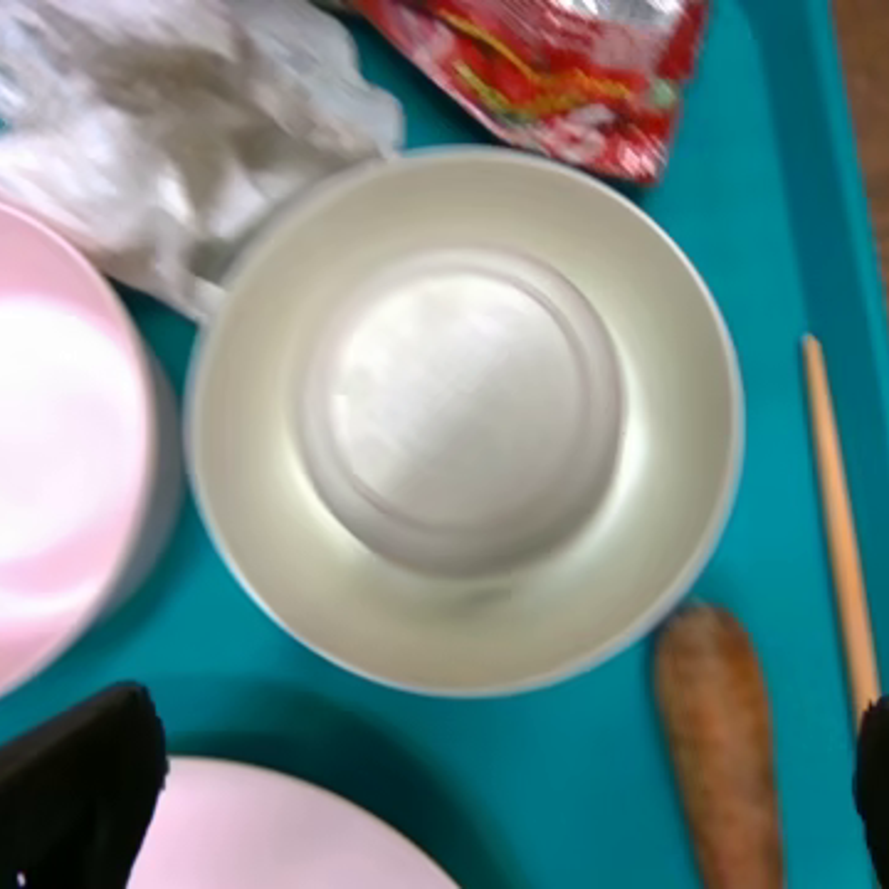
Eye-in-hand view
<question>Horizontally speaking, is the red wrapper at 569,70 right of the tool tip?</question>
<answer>Yes</answer>
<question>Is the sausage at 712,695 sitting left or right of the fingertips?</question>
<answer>Right, as far as I can tell.</answer>
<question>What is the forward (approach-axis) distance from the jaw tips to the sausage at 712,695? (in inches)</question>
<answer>Estimated 2.9 inches.</answer>
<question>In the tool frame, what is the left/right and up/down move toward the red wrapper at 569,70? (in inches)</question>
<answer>It's 0.6 inches right and 2.7 inches up in the gripper's frame.</answer>
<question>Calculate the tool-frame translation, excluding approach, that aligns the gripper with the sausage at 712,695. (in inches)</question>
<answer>The in-plane displacement from the gripper axis to the sausage at 712,695 amounts to 1.9 inches right and 2.5 inches down.</answer>
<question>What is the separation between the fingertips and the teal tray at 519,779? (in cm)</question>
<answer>That's about 12.8 centimeters.</answer>
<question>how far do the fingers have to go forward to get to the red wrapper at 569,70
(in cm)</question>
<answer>Estimated 16.7 centimeters.</answer>
